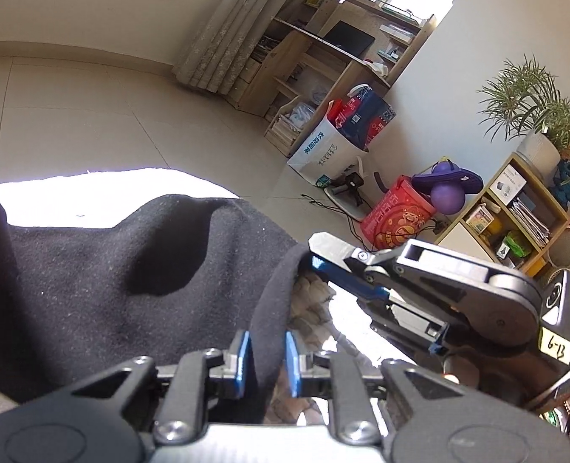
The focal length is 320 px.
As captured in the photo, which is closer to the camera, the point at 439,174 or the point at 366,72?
the point at 439,174

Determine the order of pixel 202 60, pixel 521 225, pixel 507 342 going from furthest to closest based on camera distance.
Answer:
pixel 202 60, pixel 521 225, pixel 507 342

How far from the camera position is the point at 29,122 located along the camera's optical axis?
0.791 m

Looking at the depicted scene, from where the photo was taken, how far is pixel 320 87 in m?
1.941

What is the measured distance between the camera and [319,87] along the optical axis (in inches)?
76.40

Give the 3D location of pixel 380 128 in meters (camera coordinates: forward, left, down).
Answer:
(1.581, -0.508, -0.555)

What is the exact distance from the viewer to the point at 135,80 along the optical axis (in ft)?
5.062

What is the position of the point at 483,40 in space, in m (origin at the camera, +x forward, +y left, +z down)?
(1.286, -1.125, -1.101)

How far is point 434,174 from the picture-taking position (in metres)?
1.354

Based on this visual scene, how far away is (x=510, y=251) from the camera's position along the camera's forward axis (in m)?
1.172

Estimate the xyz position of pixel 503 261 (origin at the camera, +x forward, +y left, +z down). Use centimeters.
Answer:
(117.6, -98.5, 10.9)

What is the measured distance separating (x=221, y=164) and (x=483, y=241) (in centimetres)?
118.9

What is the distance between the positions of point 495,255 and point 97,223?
148.9 centimetres

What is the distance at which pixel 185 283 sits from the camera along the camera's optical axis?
0.170 meters

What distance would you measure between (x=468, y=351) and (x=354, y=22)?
92.58 inches

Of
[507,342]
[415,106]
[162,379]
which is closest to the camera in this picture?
[162,379]

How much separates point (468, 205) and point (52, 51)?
7.532 feet

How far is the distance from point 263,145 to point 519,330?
1781 mm

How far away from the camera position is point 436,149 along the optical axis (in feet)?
4.999

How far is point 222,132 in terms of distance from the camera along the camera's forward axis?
159.2 centimetres

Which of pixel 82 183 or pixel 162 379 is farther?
pixel 82 183

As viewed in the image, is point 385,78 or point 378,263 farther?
point 385,78

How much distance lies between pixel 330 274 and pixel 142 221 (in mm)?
132
